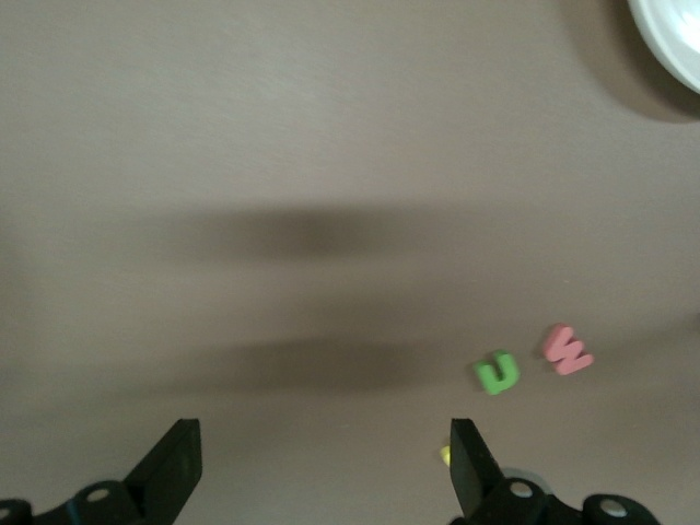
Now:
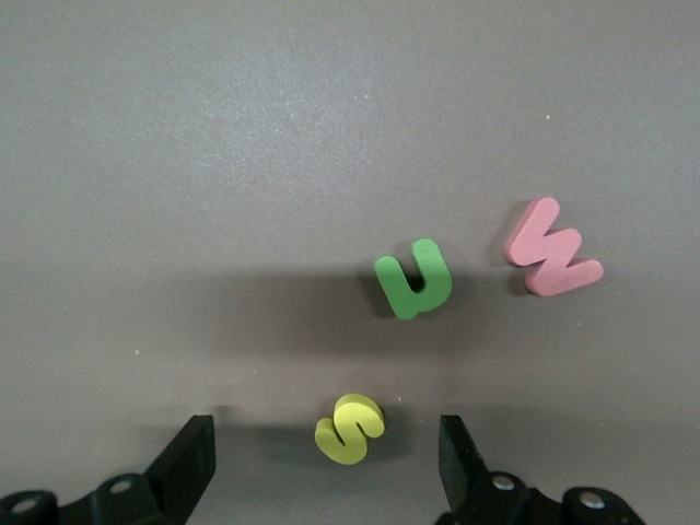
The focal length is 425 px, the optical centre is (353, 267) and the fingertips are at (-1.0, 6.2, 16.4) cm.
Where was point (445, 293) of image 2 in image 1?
[515, 380]
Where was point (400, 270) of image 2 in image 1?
[492, 371]
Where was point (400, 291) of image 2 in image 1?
[491, 381]
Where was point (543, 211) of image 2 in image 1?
[564, 333]
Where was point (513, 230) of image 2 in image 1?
[547, 341]
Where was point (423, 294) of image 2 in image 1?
[503, 382]
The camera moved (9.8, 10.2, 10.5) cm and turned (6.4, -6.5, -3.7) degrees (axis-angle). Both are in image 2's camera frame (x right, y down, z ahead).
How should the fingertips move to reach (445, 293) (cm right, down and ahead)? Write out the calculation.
Match in image 1: (515, 380)
Lens distortion: small
Without the rotation = (515, 380) rotated by (-6.4, 6.5, 3.7) degrees = (571, 453)
Shift in y = 453 − 293 = 160 px
Pixels from centre = 453 − 267 = 186 px
Depth = (focal length × move down − pixels from centre × move ahead) ÷ shift = (425 × 10.2 − 186 × 10.5) ÷ 160 = (4335 − 1953) ÷ 160 = 2382 ÷ 160 = 14.9 cm
Right of the camera = (x − centre x) × depth ÷ focal length = (445 − 353) × 14.9 ÷ 425 = 3.2 cm
Down from the camera = (y − centre y) × depth ÷ focal length = (293 − 267) × 14.9 ÷ 425 = 0.9 cm
From the fingertips = (right, down, depth) − fingertips = (3.2, 0.9, 14.9) − (-1.0, 6.2, 16.4) = (4.2, -5.3, -1.5) cm
Would closing now pinch that exact spot? no
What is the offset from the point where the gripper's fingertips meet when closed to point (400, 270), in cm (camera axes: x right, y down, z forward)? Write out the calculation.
Match in image 1: (492, 371)
Lens distortion: small
Without the rotation = (492, 371) rotated by (-6.4, 6.5, 3.7) degrees = (545, 440)
Shift in y = 440 − 270 = 170 px
Pixels from centre = 440 − 267 = 173 px
Depth = (focal length × move down − pixels from centre × move ahead) ÷ shift = (425 × 10.2 − 173 × 10.5) ÷ 170 = (4335 − 1816.5) ÷ 170 = 2518.5 ÷ 170 = 14.8 cm
Right of the camera = (x − centre x) × depth ÷ focal length = (400 − 353) × 14.8 ÷ 425 = 1.6 cm
Down from the camera = (y − centre y) × depth ÷ focal length = (270 − 267) × 14.8 ÷ 425 = 0.1 cm
From the fingertips = (right, down, depth) − fingertips = (1.6, 0.1, 14.8) − (-1.0, 6.2, 16.4) = (2.6, -6.1, -1.6) cm
Would closing now pinch that exact spot? no
